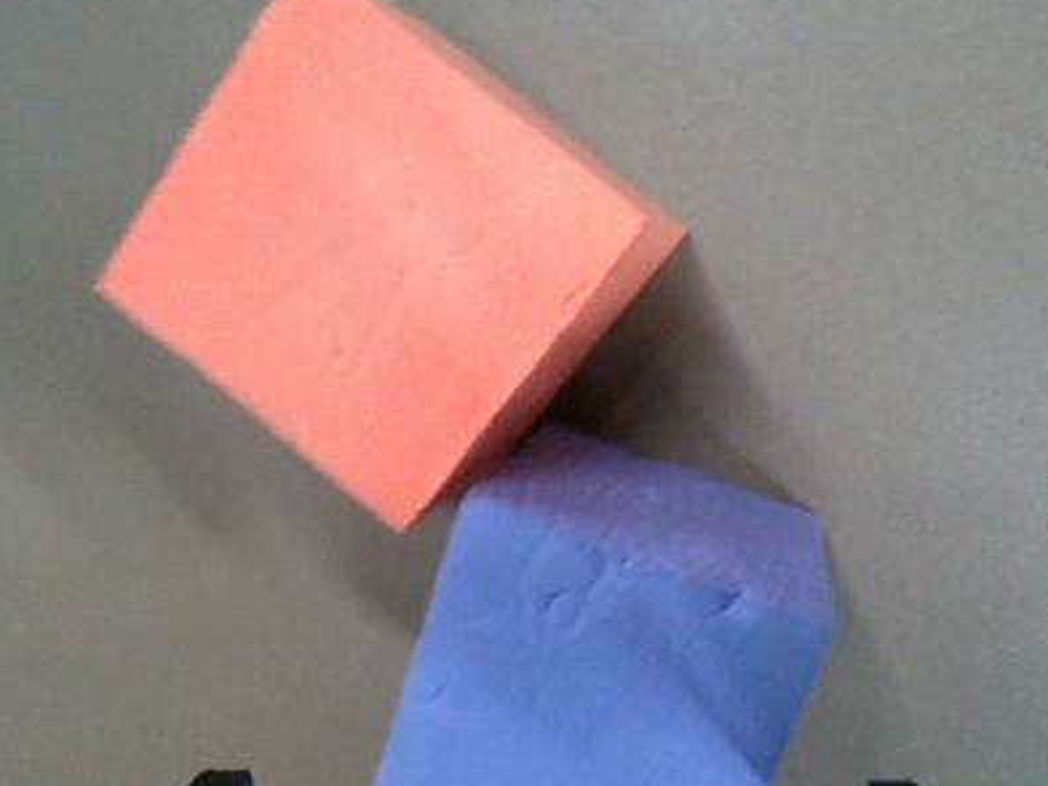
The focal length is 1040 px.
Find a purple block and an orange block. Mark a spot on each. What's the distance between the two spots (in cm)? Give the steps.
Purple block: pixel (608, 712), depth ≈ 15.7 cm
Orange block: pixel (378, 338), depth ≈ 15.1 cm
Offset across the image ≈ 6.5 cm
Depth offset = 15.7 - 15.1 = 0.6 cm
Distance = √(offset across the image² + depth offset²) = √(6.5² + 0.6²) = 6.5 cm
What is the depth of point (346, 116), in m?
0.15
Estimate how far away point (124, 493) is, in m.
0.23
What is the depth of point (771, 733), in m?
0.15
